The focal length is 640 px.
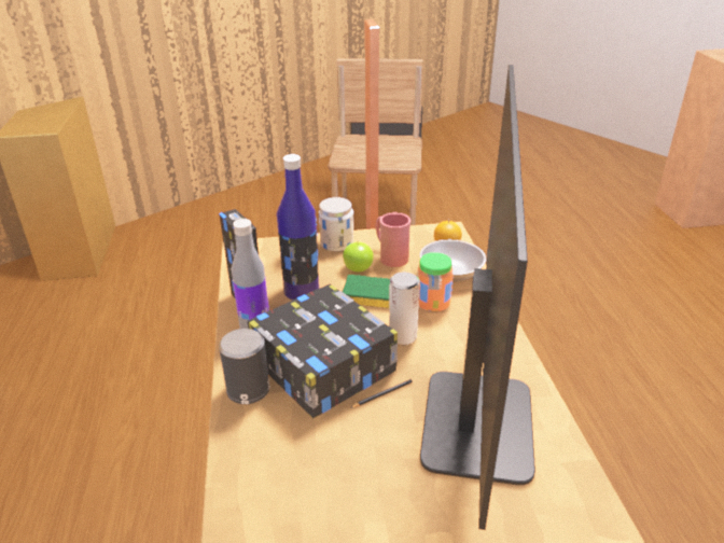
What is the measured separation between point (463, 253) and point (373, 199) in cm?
135.3

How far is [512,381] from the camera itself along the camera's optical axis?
1.101 meters

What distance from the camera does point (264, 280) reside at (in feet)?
3.882

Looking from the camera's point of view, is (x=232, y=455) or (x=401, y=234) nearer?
(x=232, y=455)

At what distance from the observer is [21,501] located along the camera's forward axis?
6.568 feet

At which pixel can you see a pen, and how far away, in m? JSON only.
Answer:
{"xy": [383, 393], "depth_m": 1.084}

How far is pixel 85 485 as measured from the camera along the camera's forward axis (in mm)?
2053

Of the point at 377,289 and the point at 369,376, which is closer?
the point at 369,376

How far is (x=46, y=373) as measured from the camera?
98.47 inches

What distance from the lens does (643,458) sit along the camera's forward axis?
2.136 meters

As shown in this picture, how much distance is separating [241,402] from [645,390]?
184.7 centimetres

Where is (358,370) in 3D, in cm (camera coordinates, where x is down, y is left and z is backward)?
(16.4, 0.6, -106.6)

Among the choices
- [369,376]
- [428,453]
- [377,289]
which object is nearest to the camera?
[428,453]

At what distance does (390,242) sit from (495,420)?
0.796m

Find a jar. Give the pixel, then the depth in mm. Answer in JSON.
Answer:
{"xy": [434, 281], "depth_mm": 1239}

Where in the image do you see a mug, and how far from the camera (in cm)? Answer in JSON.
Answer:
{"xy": [393, 239], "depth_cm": 138.6}

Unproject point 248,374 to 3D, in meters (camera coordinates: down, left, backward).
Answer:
(0.167, 0.184, -1.033)

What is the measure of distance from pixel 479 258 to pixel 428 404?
444 mm

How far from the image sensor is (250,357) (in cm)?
101.7

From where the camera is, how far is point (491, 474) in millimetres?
669
